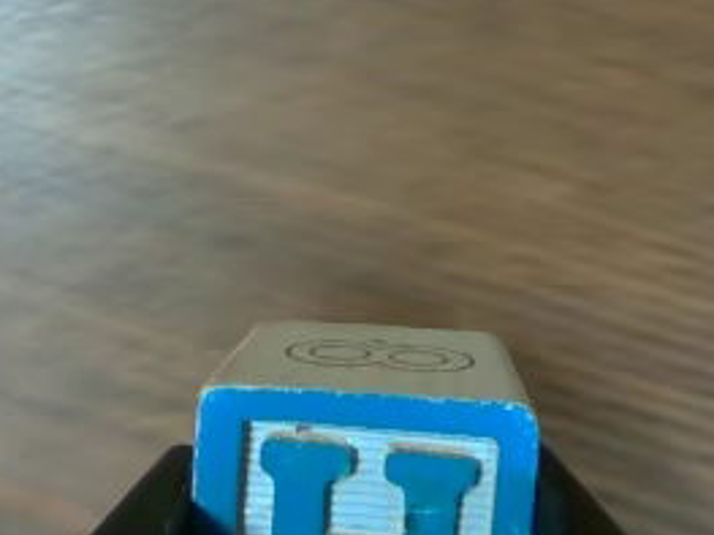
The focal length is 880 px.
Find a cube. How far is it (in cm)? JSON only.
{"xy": [370, 435], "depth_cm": 7.7}
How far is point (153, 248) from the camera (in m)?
0.117
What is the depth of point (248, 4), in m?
0.117
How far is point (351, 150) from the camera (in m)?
0.115
